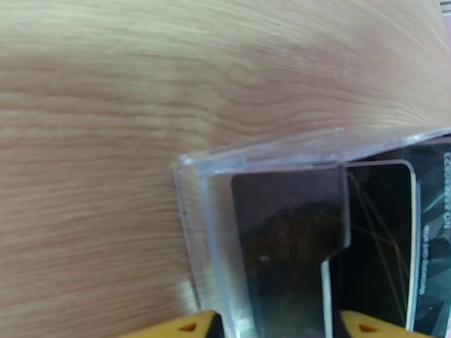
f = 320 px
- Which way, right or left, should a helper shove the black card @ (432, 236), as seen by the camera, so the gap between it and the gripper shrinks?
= left
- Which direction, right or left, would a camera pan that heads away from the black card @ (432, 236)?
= left
